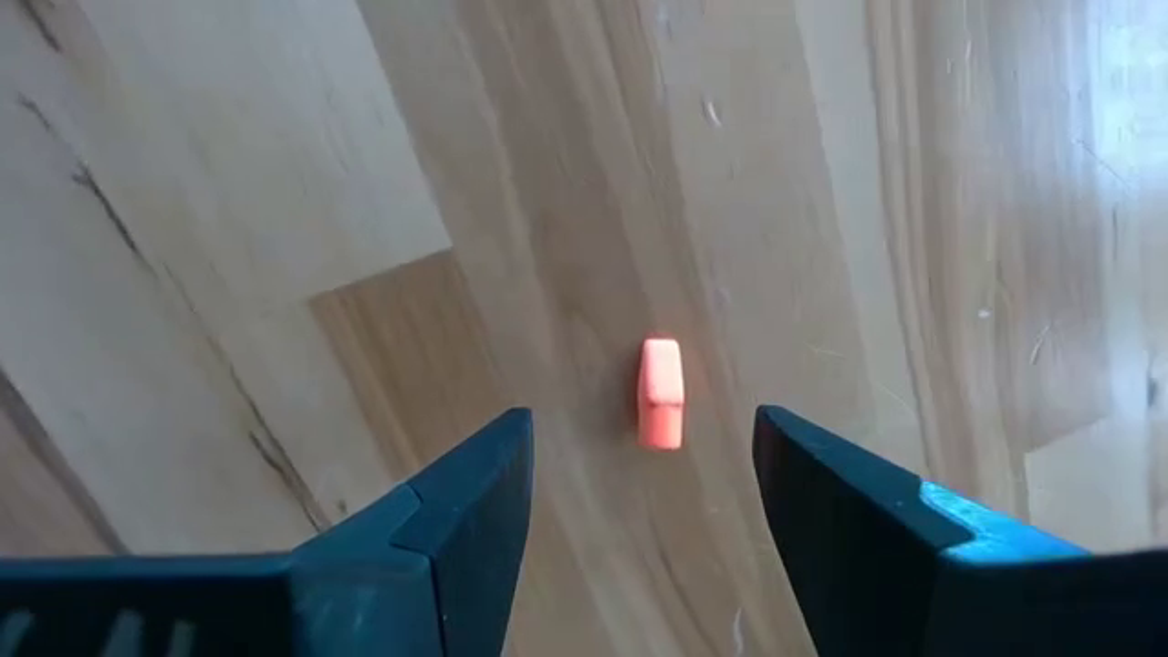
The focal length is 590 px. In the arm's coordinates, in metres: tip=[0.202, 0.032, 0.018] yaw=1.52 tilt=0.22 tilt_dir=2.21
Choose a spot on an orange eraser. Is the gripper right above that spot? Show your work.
Orange eraser: pixel (663, 384)
Where the gripper would land: (615, 378)
Error right in the image ≈ 0.010 m
Error up in the image ≈ 0.001 m
Image right, in the arm's axes = (cos(yaw), sin(yaw)) = (cos(1.52), sin(1.52)) = (0.051, 0.999)
Image up, in the arm's axes = (-sin(yaw), cos(yaw)) = (-0.999, 0.051)
Move = error right * image right + error up * image up = 0.010 * (0.051, 0.999) + 0.001 * (-0.999, 0.051) = (0.000, 0.010) m
Goal = tip + move = (0.202, 0.032) + (0.000, 0.010) = (0.202, 0.042) m
Length of the move = sqrt(0.000^2 + 0.010^2) = 0.010 m
Lined up (within 0.02 m)? 0.010 < 0.02, so yes
